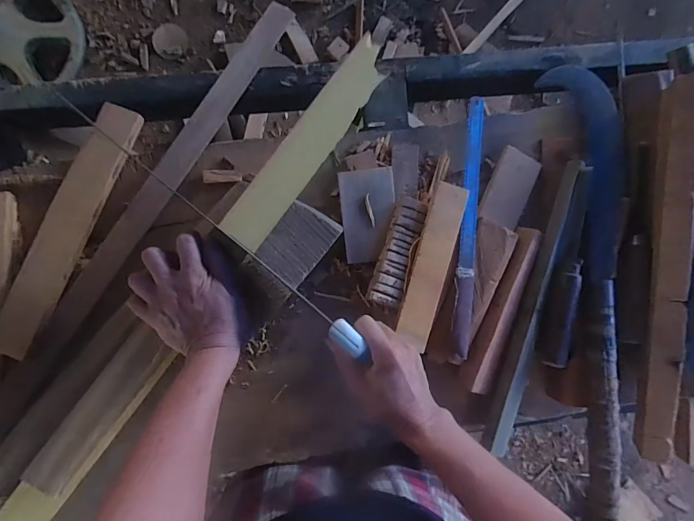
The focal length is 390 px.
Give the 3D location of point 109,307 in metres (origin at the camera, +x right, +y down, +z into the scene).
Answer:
(-0.287, 0.056, 0.470)

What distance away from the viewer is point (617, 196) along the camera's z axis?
1.584ft

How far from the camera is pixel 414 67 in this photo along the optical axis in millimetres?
525

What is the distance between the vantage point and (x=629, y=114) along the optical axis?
512mm

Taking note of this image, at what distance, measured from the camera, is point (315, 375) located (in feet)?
1.660

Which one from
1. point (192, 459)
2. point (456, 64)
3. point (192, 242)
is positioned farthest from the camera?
point (456, 64)

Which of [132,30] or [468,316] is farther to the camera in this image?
[132,30]

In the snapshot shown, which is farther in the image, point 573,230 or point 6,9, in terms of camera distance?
point 6,9

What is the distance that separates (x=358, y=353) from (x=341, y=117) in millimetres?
250

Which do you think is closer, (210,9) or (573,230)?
(573,230)

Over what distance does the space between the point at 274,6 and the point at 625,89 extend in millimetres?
481

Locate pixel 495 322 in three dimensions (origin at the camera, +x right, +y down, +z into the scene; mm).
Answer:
(186, 77, 485)

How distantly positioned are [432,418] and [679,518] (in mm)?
1480

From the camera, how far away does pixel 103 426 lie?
1.310 feet

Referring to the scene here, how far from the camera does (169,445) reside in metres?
0.298

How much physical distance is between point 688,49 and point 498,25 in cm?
84.4

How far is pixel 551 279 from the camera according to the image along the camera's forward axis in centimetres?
48.1

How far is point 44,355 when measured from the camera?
452 millimetres

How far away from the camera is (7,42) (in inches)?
40.56

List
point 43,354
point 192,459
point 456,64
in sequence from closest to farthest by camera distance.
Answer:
point 192,459 → point 43,354 → point 456,64

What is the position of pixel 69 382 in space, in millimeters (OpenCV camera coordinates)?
(-326, 143, 457)

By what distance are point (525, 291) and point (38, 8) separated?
1.496m

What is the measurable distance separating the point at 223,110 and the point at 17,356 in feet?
1.239
